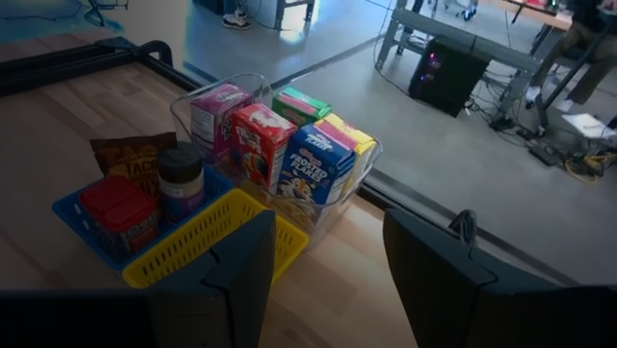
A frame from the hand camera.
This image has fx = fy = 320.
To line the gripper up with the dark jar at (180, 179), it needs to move 14.0 centimeters to the left.
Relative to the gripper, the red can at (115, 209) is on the left.
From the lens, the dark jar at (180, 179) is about 32.0 centimeters away.
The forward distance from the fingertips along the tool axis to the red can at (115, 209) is 16.9 centimeters.
